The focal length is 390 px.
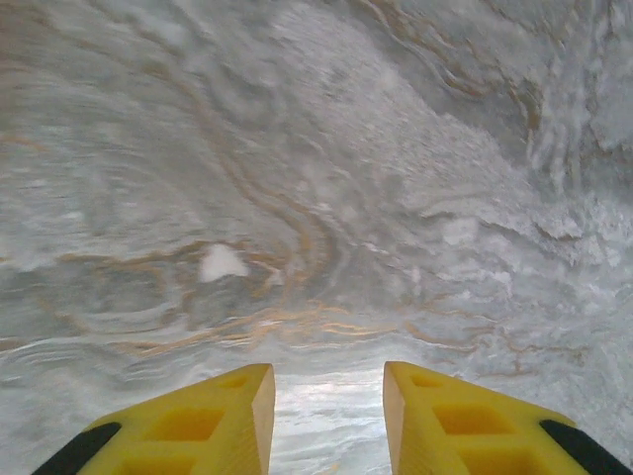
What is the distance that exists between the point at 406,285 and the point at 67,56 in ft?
0.63

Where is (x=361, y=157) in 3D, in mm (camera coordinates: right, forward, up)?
(21, 201, 42)

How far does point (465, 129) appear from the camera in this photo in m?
0.22

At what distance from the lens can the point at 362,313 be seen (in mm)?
208

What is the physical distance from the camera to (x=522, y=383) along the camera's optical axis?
0.805 feet

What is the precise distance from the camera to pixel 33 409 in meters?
0.17

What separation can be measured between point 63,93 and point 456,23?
0.20 metres

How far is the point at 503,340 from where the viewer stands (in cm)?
23.8

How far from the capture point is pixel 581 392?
0.857ft

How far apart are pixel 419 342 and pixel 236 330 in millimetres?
103

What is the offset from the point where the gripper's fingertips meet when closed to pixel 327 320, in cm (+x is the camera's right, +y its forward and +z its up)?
(0.2, 11.0, -0.8)

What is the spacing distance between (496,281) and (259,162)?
0.16 m

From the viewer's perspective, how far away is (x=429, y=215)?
0.22 m

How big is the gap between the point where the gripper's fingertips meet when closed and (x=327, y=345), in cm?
11.3

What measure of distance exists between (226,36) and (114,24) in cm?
4.6

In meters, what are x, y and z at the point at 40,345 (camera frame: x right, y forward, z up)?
(-0.120, 0.164, -0.046)

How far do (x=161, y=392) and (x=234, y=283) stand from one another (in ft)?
0.20

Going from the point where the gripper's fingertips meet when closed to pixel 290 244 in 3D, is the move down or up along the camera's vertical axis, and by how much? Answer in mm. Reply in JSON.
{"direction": "up", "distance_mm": 32}

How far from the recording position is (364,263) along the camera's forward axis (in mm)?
206

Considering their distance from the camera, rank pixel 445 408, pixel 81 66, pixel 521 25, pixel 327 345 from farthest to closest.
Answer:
pixel 521 25 > pixel 327 345 > pixel 81 66 > pixel 445 408

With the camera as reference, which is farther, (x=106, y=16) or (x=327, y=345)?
(x=327, y=345)

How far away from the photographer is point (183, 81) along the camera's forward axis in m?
0.17

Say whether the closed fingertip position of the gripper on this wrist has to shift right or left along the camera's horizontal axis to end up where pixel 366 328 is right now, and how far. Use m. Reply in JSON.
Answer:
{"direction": "right", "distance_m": 0.023}

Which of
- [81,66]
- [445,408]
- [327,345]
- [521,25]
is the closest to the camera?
[445,408]

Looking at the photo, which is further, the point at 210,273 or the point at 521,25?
the point at 521,25

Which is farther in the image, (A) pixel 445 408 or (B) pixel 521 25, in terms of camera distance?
(B) pixel 521 25

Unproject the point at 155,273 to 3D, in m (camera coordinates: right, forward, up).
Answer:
(-0.075, 0.176, -0.016)
